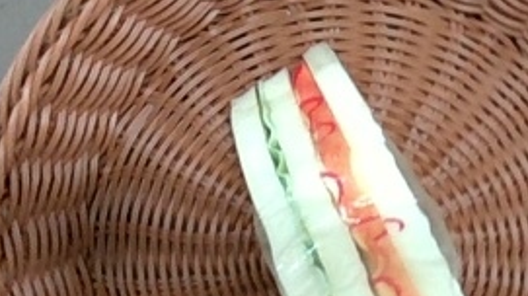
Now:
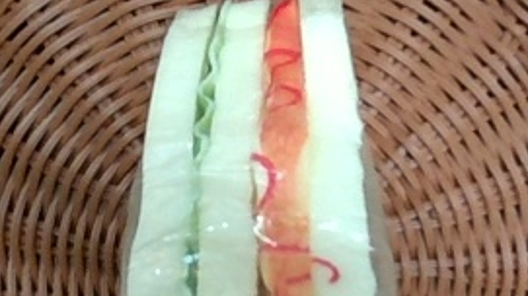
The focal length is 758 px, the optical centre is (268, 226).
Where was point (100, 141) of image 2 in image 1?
[211, 205]
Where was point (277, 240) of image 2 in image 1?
[358, 218]
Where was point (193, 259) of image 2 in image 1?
[313, 250]
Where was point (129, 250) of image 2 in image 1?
[271, 260]
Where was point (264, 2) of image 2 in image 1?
[284, 73]
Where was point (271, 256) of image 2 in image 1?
[358, 229]
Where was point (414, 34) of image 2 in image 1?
[390, 48]
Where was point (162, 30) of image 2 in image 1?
[223, 116]
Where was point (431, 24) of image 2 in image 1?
[399, 37]
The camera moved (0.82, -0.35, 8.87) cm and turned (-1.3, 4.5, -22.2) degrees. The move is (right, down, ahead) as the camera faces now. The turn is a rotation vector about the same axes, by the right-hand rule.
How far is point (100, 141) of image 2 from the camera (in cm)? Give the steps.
Match in image 1: (211, 205)
Lens distortion: small
Corrected for the turn = (211, 205) rotated by (1.3, -4.5, 22.2) degrees = (168, 156)
Parallax in x = 168 − 100 = 68 px
Pixels from centre = 168 − 268 = -100 px
Depth = (focal length × move right − pixels from centre × move ahead) ÷ parallax = (758 × 0.82 − (-100) × 8.87) ÷ 68 = (621.56 − (-887)) ÷ 68 = 1508.56 ÷ 68 = 22.2 cm
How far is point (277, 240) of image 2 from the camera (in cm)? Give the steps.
Match in image 1: (358, 218)
Lens distortion: small
Corrected for the turn = (358, 218) rotated by (1.3, -4.5, 22.2) degrees = (299, 224)
Parallax in x = 299 − 277 = 22 px
Pixels from centre = 299 − 268 = 31 px
Depth = (focal length × move right − pixels from centre × move ahead) ÷ parallax = (758 × 0.82 − 31 × 8.87) ÷ 22 = (621.56 − 274.97) ÷ 22 = 346.59 ÷ 22 = 15.8 cm
